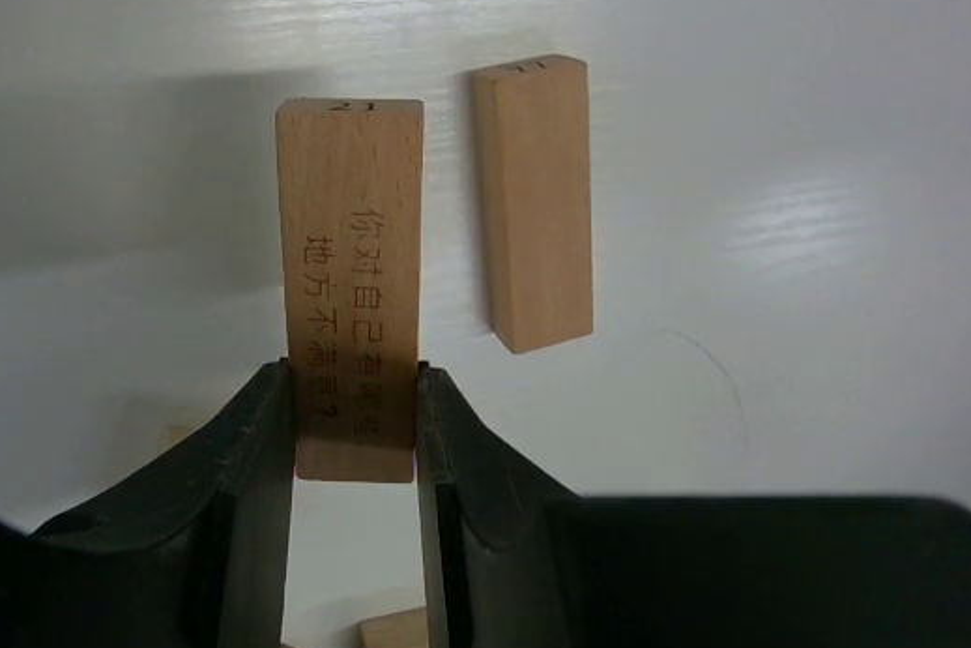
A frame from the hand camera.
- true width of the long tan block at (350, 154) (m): 0.024
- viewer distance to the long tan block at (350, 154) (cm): 12.1
